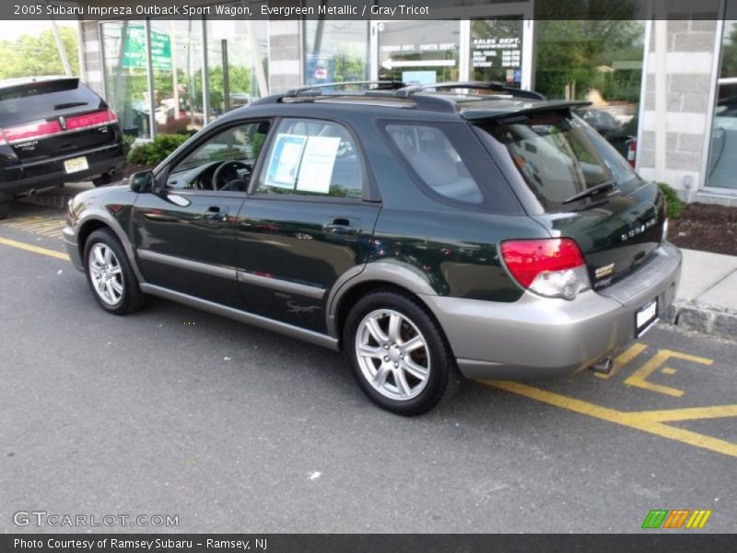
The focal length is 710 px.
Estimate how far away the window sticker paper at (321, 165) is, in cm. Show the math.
Endpoints: (324, 136), (311, 192)
Physical size ≈ 32.9 cm
Size in the image = √((324 - 311)² + (192 - 136)²) = 57 px
Distance from the camera = focal length × physical size / size in the image = 710 × 32.9 / 57 = 409.8 cm
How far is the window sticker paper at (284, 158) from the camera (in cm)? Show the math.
Endpoints: (291, 134), (278, 188)
Physical size ≈ 33.3 cm
Size in the image = √((291 - 278)² + (188 - 134)²) = 56 px
Distance from the camera = focal length × physical size / size in the image = 710 × 33.3 / 56 = 422.2 cm
